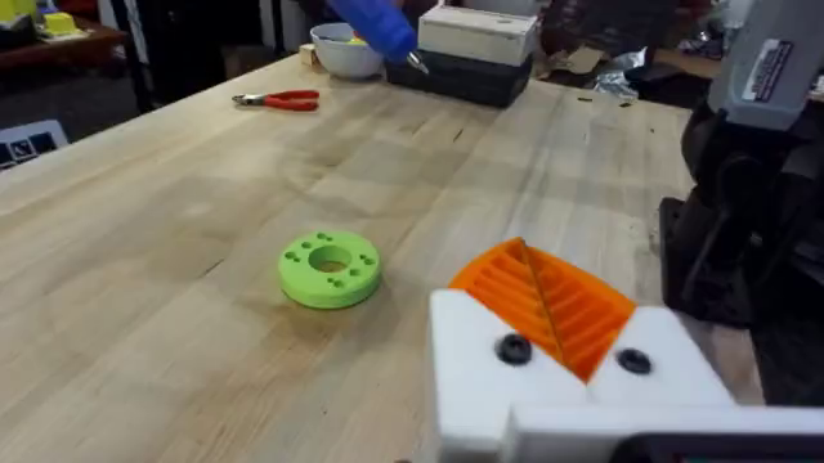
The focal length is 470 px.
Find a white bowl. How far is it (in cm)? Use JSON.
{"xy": [353, 62], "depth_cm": 81.6}
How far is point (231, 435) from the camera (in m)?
0.295
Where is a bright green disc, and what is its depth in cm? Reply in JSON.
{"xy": [330, 259], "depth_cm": 42.9}
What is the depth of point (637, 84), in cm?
137.1
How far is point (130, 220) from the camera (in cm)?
46.9
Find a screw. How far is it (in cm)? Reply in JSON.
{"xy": [513, 347], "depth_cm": 11.0}
